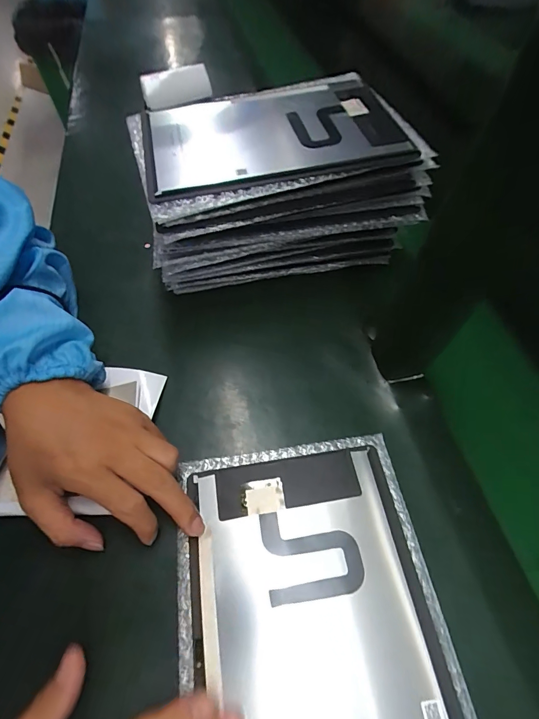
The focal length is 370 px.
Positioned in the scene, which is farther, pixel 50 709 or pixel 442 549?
pixel 442 549

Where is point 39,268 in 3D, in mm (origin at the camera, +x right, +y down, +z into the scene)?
(-215, -85, 344)

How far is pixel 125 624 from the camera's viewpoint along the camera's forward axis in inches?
10.85

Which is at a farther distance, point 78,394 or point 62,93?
point 62,93

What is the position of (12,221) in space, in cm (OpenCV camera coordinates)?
(-23.4, -12.6, 33.4)

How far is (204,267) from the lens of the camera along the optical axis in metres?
0.384

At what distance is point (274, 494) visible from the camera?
0.298 m

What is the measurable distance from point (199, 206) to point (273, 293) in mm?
149

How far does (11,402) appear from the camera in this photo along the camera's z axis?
0.273 metres

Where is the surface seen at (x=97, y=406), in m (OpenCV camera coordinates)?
(-0.135, 0.037, 0.287)

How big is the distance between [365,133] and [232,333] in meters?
0.238

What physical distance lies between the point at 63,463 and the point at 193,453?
10.3 centimetres

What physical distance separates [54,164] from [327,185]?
83.98 inches

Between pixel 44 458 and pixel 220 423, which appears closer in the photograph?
pixel 44 458

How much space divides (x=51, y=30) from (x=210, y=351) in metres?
1.440

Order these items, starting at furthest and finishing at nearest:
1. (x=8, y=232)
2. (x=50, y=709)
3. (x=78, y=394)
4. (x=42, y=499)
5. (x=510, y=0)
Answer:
(x=510, y=0), (x=8, y=232), (x=78, y=394), (x=42, y=499), (x=50, y=709)

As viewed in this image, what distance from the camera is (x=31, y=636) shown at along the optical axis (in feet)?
0.869

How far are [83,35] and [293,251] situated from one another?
905mm

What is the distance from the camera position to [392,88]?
2.133 feet

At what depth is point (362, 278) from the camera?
467 mm

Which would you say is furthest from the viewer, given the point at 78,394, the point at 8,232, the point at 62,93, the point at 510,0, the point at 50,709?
the point at 62,93

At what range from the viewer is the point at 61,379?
0.291 meters

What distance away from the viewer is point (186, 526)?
274 mm
